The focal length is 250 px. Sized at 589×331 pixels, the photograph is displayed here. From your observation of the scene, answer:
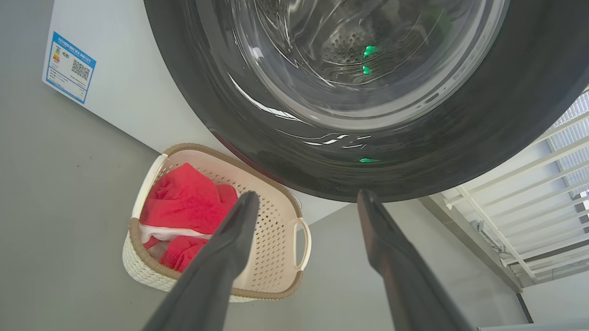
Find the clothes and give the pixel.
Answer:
(183, 204)

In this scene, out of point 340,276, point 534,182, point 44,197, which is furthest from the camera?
point 534,182

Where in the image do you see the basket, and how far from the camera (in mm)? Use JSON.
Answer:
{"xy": [277, 235], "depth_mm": 571}

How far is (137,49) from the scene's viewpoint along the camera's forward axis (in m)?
0.386

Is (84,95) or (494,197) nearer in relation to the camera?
(84,95)

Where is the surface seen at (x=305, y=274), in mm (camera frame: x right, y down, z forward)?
(30, 289, 656)

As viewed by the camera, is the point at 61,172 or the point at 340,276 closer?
the point at 61,172

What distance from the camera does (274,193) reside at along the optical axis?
538 millimetres

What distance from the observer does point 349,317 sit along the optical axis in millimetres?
699

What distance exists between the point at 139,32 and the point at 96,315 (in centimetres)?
40.2

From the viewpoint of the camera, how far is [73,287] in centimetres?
33.3

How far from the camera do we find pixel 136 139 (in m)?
0.484

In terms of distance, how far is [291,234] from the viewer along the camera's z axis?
0.547 m

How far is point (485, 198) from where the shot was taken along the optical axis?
1590 mm

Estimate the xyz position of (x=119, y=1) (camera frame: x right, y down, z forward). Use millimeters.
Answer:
(-237, -222, 345)

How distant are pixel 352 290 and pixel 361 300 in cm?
4.9

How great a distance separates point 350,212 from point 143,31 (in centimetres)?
85.2

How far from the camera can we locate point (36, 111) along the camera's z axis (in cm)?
39.6

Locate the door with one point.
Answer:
(546, 106)

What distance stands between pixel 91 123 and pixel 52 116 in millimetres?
52
